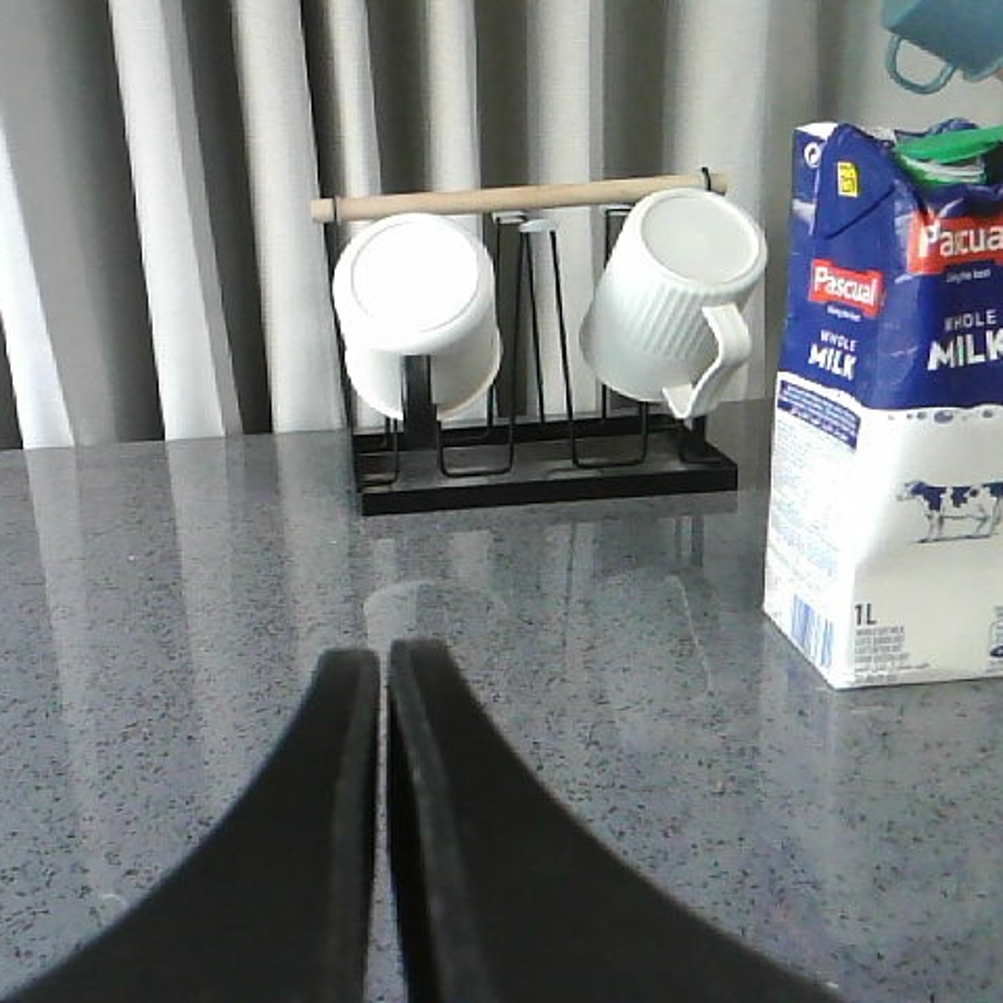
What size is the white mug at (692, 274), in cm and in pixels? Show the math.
Physical span ≈ 11.9 cm
Endpoints: (640, 401), (724, 198)
Apparent span = √((724 − 640)² + (401 − 198)²) = 220 px
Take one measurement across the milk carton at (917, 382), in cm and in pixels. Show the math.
Physical span ≈ 17.8 cm
Endpoints: (894, 682), (932, 188)
Apparent span = √((932 − 894)² + (682 − 188)²) = 495 px
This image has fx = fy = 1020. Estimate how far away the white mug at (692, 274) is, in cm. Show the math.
Distance = focal length × physical span ÷ apparent span = 1020 × 11.9 ÷ 220 = 55.2 cm
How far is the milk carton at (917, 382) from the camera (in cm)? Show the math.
Distance = focal length × physical span ÷ apparent span = 1020 × 17.8 ÷ 495 = 36.7 cm
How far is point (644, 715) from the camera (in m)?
0.38
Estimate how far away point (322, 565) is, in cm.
52.8
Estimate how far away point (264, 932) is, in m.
0.07
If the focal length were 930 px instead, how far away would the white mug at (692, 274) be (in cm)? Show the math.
Distance = focal length × physical span ÷ apparent span = 930 × 11.9 ÷ 220 = 50.3 cm
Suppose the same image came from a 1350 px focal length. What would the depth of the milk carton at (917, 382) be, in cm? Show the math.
Distance = focal length × physical span ÷ apparent span = 1350 × 17.8 ÷ 495 = 48.5 cm
